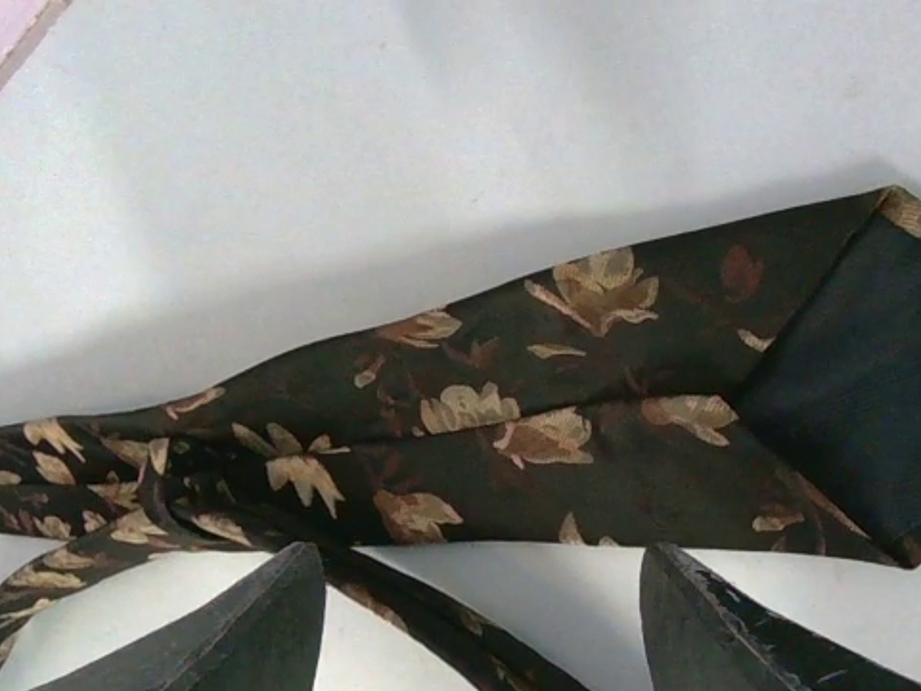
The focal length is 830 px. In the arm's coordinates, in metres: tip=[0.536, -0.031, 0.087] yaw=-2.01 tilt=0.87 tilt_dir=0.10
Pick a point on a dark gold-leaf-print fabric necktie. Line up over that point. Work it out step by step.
Dark gold-leaf-print fabric necktie: pixel (782, 381)
Spot straight below the gripper: (625, 489)
Error right in the image ≈ 0.037 m
Error up in the image ≈ 0.027 m
Image right, in the arm's axes = (cos(yaw), sin(yaw)) = (cos(-2.01), sin(-2.01)) = (-0.425, -0.905)
Image up, in the arm's axes = (-sin(yaw), cos(yaw)) = (0.905, -0.425)
Move = error right · image right + error up · image up = 0.037 · (-0.425, -0.905) + 0.027 · (0.905, -0.425) = (0.009, -0.045) m
Target = tip + move = (0.536, -0.031) + (0.009, -0.045) = (0.545, -0.076) m
Length of the move = √(0.009² + (-0.045)²) = 0.046 m
Lined up to begin with (within 0.02 m)? 0.046 ≥ 0.02, so no
